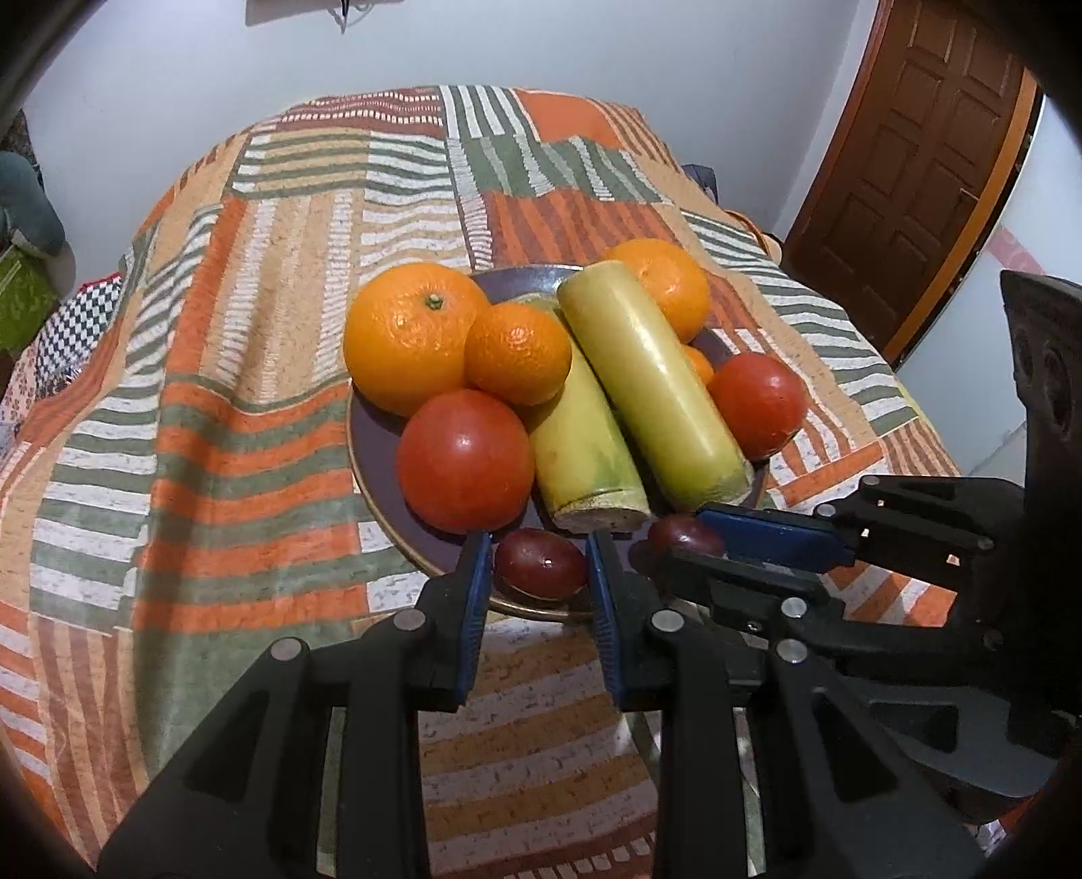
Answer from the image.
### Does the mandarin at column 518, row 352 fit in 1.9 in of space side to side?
Yes.

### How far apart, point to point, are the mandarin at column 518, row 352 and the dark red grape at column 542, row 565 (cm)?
6.6 cm.

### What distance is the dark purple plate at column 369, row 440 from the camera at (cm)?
15.9 cm.

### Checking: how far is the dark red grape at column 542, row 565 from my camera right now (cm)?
11.8 cm.

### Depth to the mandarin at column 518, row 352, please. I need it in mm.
131 mm.

